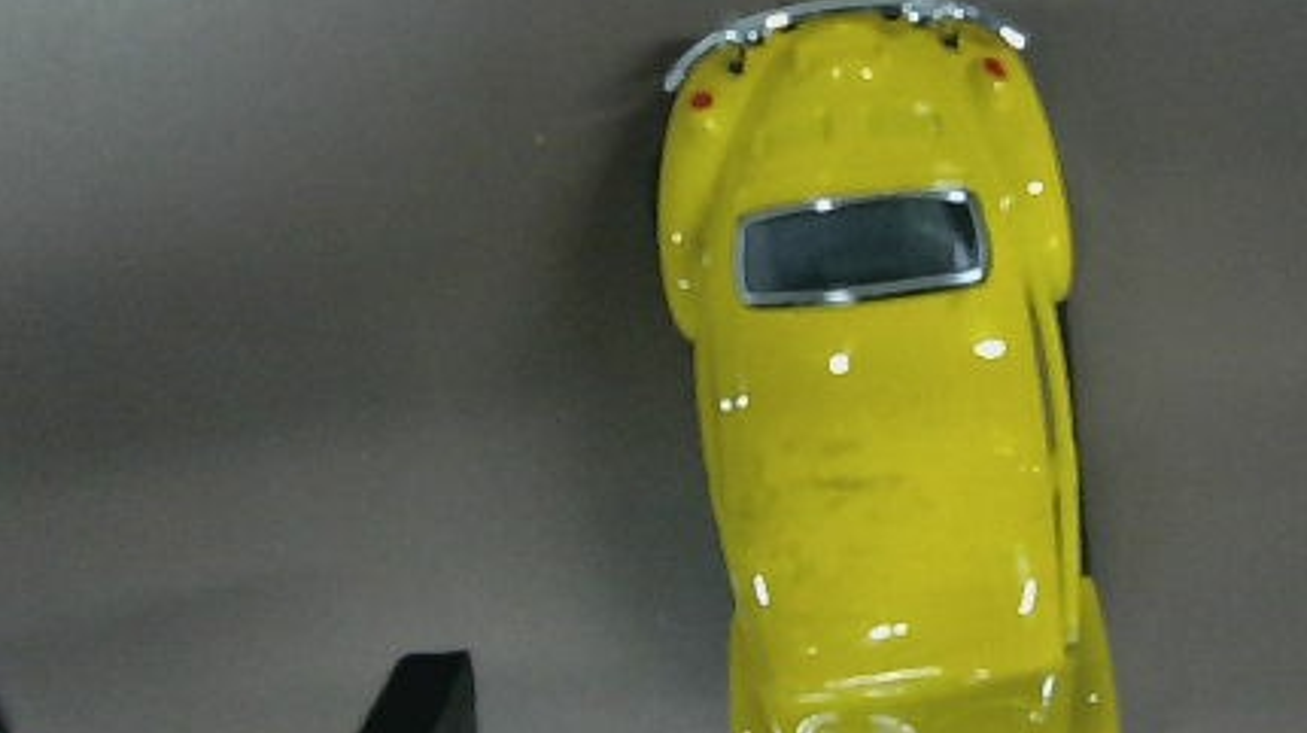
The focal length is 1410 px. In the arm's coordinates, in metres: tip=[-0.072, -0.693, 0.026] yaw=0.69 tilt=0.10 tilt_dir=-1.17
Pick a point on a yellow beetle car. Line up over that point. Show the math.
Yellow beetle car: at (867, 226)
Going straight down, the gripper lands at: (892, 690)
Gap right in the image ≈ -0.002 m
Gap up in the image ≈ 0.054 m
Image right, in the arm's axes = (cos(yaw), sin(yaw)) = (cos(0.69), sin(0.69)) = (0.771, 0.637)
Image up, in the arm's axes = (-sin(yaw), cos(yaw)) = (-0.637, 0.771)
Move = gap right · image right + gap up · image up = -0.002 · (0.771, 0.637) + 0.054 · (-0.637, 0.771) = (-0.036, 0.040) m
Goal = tip + move = (-0.072, -0.693) + (-0.036, 0.040) = (-0.108, -0.653) m
Distance to move = √((-0.036)² + 0.040²) = 0.054 m
Lined up before moving (within 0.02 m)? 0.054 ≥ 0.02, so no
